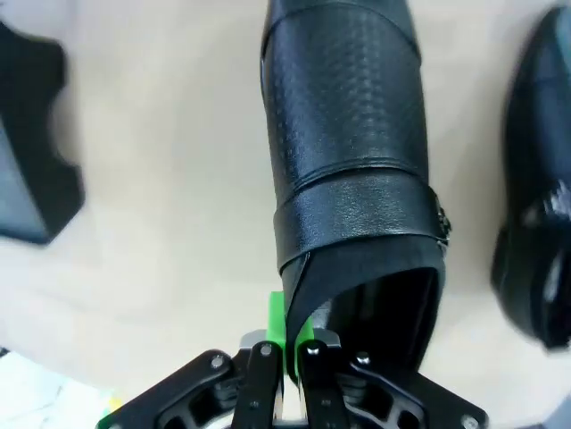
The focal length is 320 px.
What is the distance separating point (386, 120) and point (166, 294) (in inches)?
11.10

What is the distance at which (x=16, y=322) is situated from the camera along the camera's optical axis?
0.409 metres

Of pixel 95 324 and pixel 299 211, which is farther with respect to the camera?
pixel 95 324

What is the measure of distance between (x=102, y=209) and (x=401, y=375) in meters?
0.294

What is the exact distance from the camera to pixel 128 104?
0.234 metres

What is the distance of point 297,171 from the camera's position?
0.113 m

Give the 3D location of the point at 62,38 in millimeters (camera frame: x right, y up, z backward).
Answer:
(-206, 165, -212)

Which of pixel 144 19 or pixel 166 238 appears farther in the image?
pixel 166 238

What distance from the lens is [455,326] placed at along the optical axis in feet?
0.927

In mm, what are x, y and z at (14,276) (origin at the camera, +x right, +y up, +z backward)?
(-406, -86, -356)

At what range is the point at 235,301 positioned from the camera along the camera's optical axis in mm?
301

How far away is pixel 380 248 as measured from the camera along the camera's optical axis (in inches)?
3.77

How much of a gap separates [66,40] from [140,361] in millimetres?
384

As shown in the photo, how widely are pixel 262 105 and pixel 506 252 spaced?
0.731ft

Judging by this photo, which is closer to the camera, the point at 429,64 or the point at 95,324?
the point at 429,64

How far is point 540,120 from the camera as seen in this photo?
0.542 ft

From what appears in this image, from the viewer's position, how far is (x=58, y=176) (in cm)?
23.7
